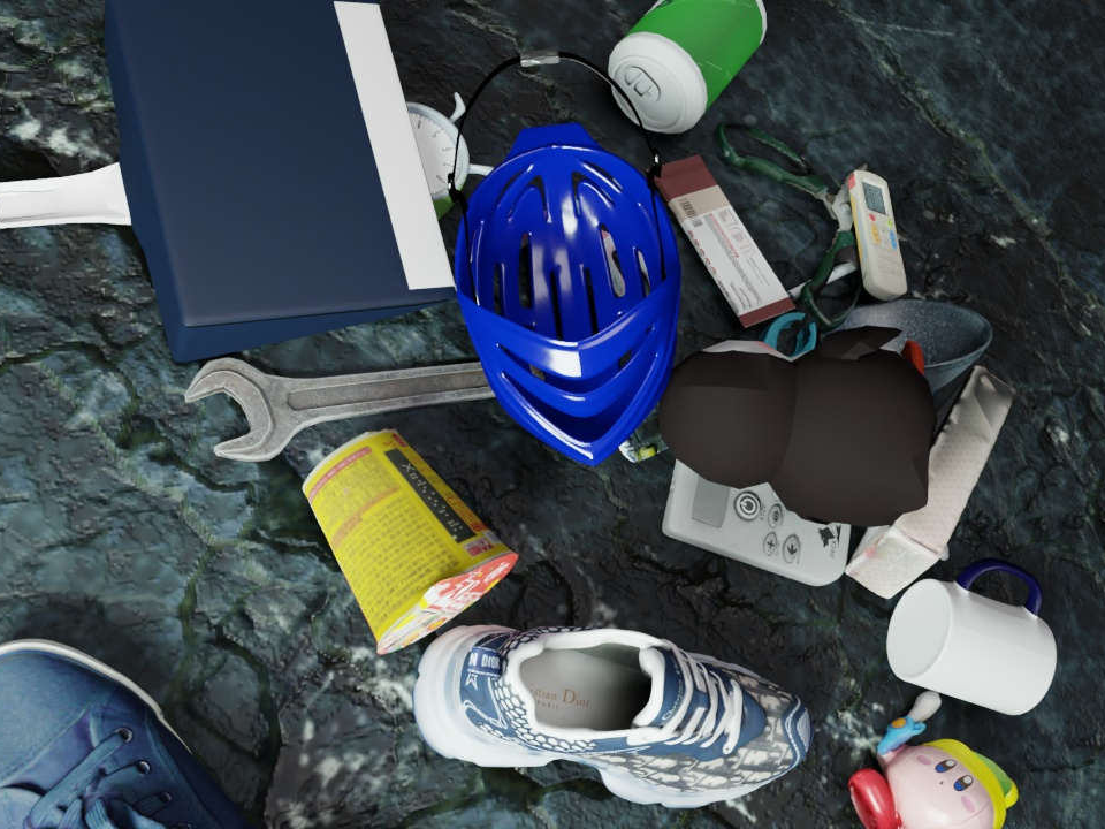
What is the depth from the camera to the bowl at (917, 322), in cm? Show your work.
Edge pixels: (858, 306), (960, 376)
True size across the view ≈ 10.1 cm
Size in the image = √((960 - 858)² + (376 - 306)²) = 124 px
Focal length ≈ 1060 px
Distance = focal length · true size / size in the image = 1060 · 10.1 / 124 = 86.3 cm
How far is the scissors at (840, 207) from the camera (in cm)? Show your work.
Edge pixels: (725, 123), (830, 329)
True size across the view ≈ 19.9 cm
Size in the image = √((830 - 725)² + (329 - 123)²) = 231 px
Distance = focal length · true size / size in the image = 1060 · 19.9 / 231 = 91.3 cm
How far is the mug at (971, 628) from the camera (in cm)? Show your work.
Edge pixels: (886, 639), (1055, 639)
True size across the view ≈ 12.8 cm
Size in the image = 1055 - 886 = 169 px
Distance = focal length · true size / size in the image = 1060 · 12.8 / 169 = 80.3 cm
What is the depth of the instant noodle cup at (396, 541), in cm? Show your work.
Edge pixels: (342, 445), (457, 615)
True size across the view ≈ 12.7 cm
Size in the image = √((457 - 342)² + (615 - 445)²) = 205 px
Distance = focal length · true size / size in the image = 1060 · 12.7 / 205 = 65.7 cm
